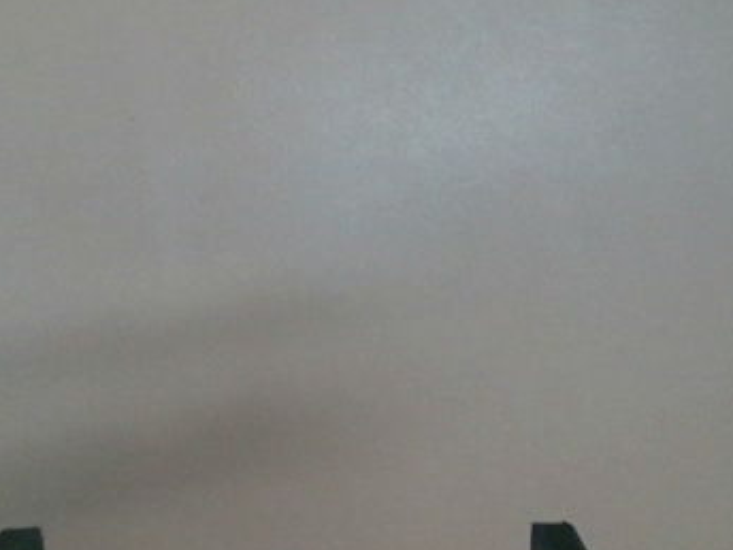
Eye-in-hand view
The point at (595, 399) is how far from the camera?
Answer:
approx. 63.8 centimetres
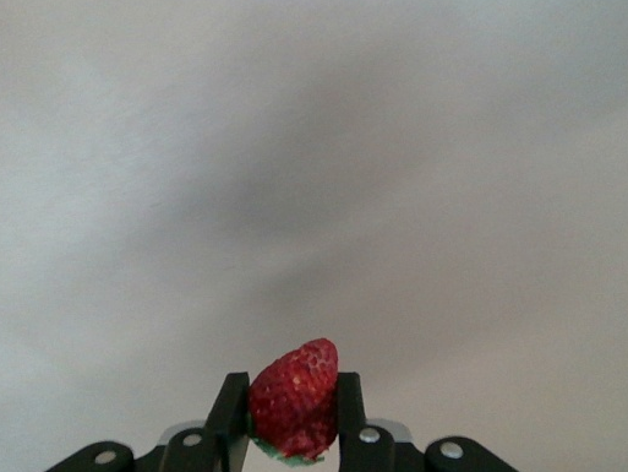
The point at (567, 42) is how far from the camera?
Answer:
approx. 24.2 centimetres
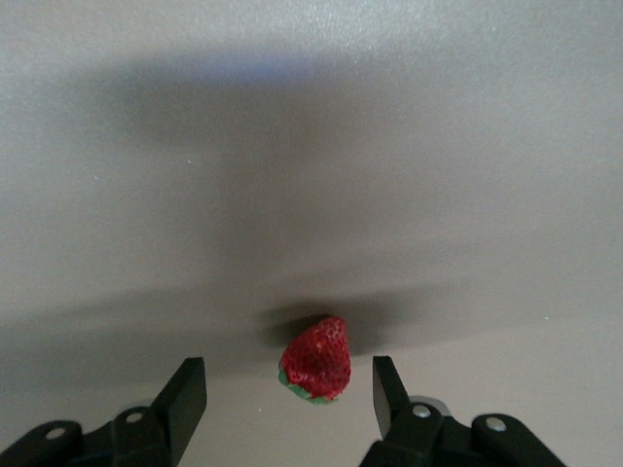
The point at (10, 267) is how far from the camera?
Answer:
approx. 16.1 centimetres
